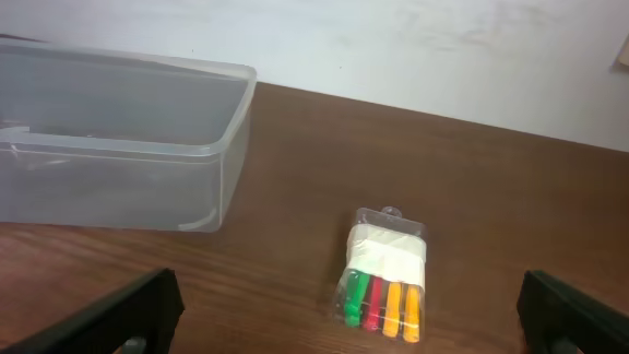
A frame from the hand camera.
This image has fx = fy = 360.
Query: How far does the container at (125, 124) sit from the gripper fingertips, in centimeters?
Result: 43.8 cm
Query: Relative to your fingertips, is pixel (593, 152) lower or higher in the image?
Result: higher
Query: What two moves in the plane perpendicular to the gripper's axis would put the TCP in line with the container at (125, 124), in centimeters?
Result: 27.3 cm left / 7.2 cm down
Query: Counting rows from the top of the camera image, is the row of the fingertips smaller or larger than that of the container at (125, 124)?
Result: larger
